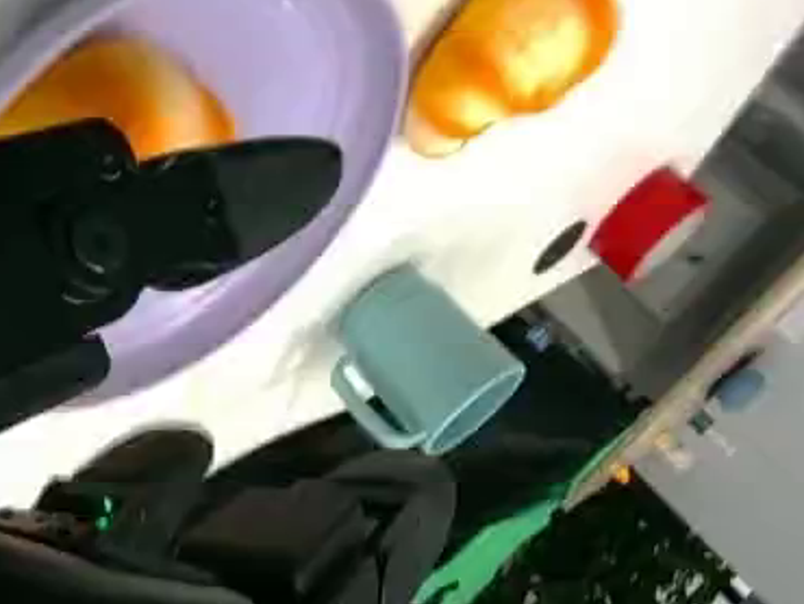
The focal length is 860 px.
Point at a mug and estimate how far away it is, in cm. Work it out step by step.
Location: (429, 361)
Edges: (357, 422), (466, 313)
Size in pixels = sqrt((466 - 357)**2 + (422 - 313)**2) = 154 px
Actual size ~ 9.1 cm
Distance from the camera = focal length * actual size / size in pixels = 860 * 9.1 / 154 = 50.8 cm
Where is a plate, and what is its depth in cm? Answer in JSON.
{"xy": [307, 22], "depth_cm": 27.9}
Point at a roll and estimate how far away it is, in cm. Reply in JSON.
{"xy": [103, 96], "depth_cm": 22.5}
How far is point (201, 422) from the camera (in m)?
0.495
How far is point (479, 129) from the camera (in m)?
0.366
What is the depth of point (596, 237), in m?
0.723
